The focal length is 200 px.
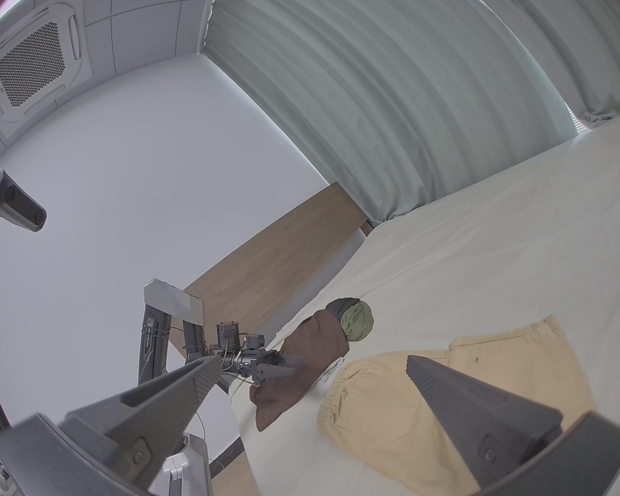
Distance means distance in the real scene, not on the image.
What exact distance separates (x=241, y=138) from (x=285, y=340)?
1.391 m

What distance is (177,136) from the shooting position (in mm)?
1128

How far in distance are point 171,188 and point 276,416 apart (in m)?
1.260

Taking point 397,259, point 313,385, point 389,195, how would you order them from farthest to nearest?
point 389,195
point 397,259
point 313,385

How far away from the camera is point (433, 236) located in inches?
29.13

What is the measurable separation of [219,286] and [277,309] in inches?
13.05

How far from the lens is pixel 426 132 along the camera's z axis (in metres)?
0.916

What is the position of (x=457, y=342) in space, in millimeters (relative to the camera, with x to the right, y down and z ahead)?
(252, 159, 269)

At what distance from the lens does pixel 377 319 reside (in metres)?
0.562

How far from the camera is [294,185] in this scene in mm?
1421

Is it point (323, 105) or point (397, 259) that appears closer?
point (397, 259)

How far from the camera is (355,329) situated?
55.2cm

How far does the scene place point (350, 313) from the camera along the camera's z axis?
2.035 feet

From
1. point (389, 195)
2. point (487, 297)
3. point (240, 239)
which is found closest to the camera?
point (487, 297)

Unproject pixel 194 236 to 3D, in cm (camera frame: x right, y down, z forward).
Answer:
(-64.7, -7.0, 103.0)

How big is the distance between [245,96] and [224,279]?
1577 millimetres

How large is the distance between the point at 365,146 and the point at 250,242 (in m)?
0.951

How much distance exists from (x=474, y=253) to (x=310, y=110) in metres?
1.360

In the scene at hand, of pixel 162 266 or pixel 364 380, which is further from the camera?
pixel 162 266

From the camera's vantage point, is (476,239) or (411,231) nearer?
(476,239)

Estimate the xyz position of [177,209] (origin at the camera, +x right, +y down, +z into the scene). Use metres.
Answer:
(-0.766, -0.228, 1.025)

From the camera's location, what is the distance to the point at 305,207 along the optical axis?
1.341 meters

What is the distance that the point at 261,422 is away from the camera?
44.0 cm
